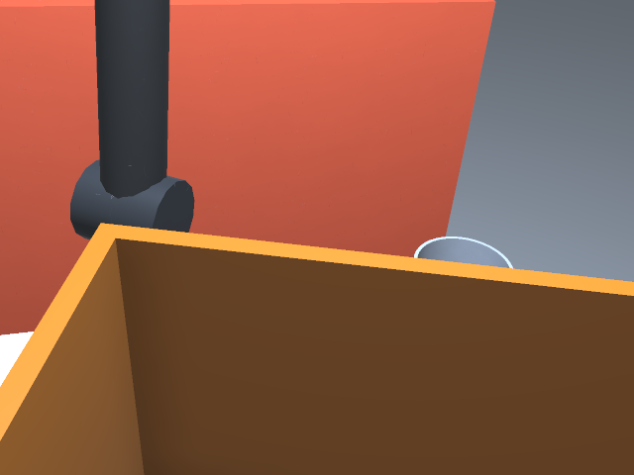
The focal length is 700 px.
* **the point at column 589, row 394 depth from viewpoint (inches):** 16.3
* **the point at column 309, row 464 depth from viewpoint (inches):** 18.8
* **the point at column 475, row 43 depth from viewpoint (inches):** 33.2
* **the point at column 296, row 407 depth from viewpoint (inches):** 17.5
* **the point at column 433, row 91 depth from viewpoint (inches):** 34.2
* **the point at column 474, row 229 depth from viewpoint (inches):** 86.5
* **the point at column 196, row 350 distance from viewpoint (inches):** 16.7
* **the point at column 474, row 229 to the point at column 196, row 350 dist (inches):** 73.3
